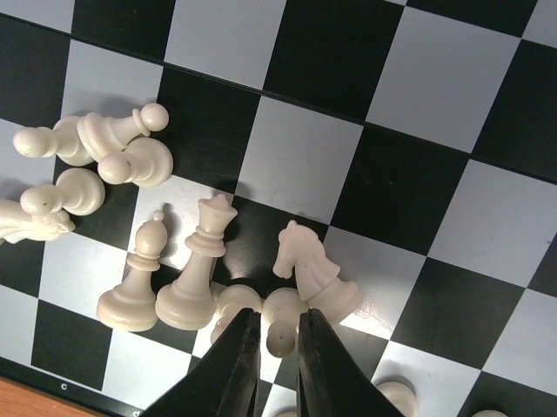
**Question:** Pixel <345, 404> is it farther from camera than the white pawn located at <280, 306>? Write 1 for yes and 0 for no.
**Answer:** 0

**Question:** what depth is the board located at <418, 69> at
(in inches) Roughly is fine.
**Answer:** 4 in

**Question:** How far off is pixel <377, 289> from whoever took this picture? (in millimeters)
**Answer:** 110 mm

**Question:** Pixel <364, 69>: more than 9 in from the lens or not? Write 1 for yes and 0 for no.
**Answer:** 0

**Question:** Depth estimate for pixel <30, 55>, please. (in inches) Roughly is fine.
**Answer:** 4 in

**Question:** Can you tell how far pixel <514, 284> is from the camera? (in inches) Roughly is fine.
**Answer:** 4 in

